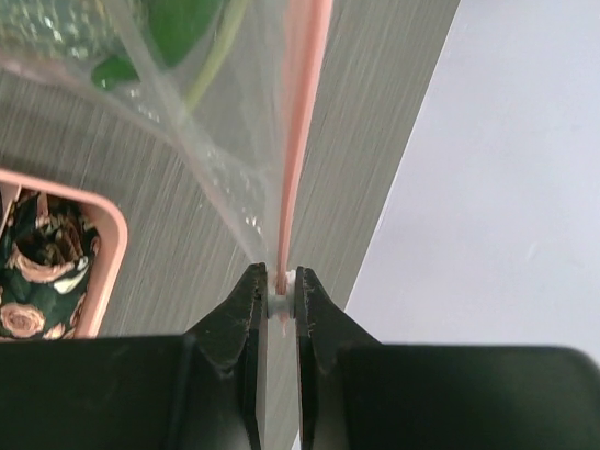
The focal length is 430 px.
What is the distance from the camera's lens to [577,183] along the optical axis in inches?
16.94

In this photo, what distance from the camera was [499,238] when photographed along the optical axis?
0.469m

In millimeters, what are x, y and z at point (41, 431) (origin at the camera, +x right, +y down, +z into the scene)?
(-19, 15, 30)

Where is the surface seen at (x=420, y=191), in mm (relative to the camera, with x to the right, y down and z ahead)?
(152, -42, 547)

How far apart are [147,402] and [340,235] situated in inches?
19.79

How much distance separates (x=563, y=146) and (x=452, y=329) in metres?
0.226

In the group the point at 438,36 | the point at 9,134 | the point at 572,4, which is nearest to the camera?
the point at 9,134

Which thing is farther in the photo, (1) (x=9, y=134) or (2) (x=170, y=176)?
(2) (x=170, y=176)

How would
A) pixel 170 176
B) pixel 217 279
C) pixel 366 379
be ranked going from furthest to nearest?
pixel 217 279 > pixel 170 176 > pixel 366 379

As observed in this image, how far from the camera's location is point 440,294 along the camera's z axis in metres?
0.499

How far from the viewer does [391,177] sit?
569 millimetres

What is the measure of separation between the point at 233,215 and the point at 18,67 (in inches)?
8.16

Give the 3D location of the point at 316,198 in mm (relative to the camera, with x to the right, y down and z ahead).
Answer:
(18, -30, 488)

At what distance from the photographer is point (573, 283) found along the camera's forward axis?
1.358ft

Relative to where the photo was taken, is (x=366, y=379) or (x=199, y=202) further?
(x=199, y=202)

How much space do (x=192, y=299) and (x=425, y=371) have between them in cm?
39.9

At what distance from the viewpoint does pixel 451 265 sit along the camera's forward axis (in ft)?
1.633

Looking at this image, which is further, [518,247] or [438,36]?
[438,36]

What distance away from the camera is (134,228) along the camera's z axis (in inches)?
13.96

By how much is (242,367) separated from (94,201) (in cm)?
21.5

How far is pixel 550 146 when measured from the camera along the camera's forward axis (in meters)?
0.455

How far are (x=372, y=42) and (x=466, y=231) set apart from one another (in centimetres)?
23.9

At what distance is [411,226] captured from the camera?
544mm
